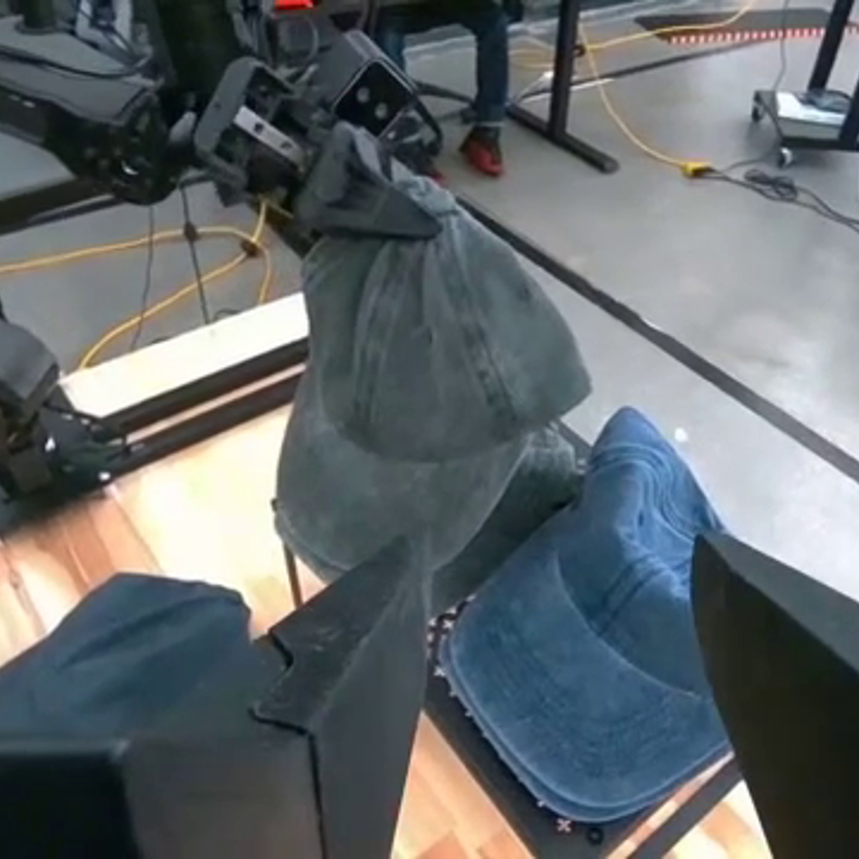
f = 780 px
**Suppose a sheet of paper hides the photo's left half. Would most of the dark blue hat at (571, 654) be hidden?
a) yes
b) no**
b)

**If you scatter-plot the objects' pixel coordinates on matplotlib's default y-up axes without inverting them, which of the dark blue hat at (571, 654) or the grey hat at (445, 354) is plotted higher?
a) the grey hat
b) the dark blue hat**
b)

